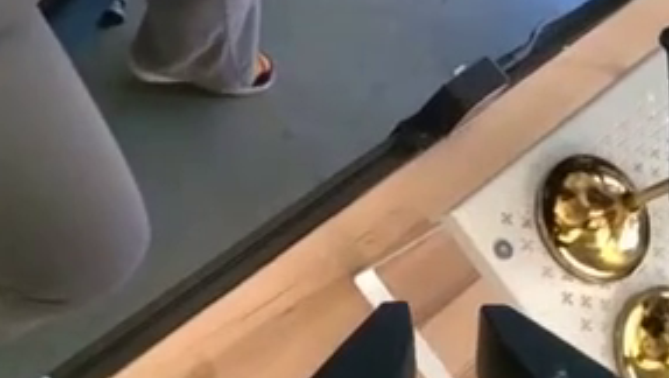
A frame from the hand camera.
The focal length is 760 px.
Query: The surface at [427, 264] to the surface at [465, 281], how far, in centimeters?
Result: The distance is about 3.0 cm.
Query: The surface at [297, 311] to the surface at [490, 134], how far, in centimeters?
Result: The distance is about 20.3 cm.
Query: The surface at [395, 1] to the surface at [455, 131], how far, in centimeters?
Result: The distance is about 108.9 cm.
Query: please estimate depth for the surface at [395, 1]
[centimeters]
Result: Estimated at 158.6 cm.
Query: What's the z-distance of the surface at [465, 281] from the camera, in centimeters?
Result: Approximately 52.1 cm.
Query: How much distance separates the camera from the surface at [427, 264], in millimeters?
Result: Looks like 516 mm.
